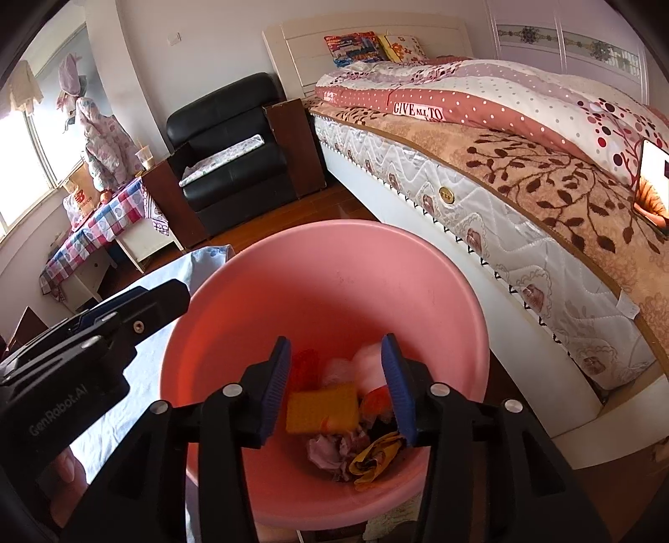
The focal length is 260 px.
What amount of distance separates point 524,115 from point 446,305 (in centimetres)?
36.1

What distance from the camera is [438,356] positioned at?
0.648ft

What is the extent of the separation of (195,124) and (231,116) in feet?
0.83

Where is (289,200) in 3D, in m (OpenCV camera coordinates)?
(-0.257, -0.411, 1.354)

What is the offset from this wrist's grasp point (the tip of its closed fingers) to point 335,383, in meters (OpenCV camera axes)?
(-0.001, 0.100, 0.177)

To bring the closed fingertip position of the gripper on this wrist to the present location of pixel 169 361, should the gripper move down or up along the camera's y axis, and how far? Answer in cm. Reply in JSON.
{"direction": "down", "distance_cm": 3.0}

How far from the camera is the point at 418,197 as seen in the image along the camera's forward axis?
22.28 inches

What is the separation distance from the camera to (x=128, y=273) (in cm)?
143.0

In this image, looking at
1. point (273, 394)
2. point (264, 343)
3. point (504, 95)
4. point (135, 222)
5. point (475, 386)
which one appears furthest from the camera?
point (135, 222)

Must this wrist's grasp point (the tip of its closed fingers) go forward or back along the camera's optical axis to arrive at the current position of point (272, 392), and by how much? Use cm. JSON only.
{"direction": "back", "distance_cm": 5.0}

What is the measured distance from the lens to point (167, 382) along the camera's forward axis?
147 millimetres

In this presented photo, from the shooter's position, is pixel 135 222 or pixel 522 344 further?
pixel 135 222

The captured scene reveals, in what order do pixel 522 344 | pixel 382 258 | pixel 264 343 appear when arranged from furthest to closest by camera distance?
1. pixel 522 344
2. pixel 264 343
3. pixel 382 258

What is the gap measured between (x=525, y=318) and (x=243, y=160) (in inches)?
50.44

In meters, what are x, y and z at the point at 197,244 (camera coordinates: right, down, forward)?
(-0.809, -0.181, 1.351)

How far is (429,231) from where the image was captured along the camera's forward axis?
599 millimetres

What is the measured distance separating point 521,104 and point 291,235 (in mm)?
413

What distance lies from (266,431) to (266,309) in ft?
0.64

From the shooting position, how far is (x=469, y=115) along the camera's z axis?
0.36 m

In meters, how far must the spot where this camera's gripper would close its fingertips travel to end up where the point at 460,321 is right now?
0.08

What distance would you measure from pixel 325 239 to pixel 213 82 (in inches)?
75.63

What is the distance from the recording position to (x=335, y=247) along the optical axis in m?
0.23

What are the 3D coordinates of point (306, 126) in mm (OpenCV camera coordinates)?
(-149, -743, 1130)

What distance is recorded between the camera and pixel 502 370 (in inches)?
19.30

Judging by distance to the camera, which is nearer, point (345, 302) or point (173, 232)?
point (345, 302)

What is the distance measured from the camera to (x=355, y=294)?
0.869 ft
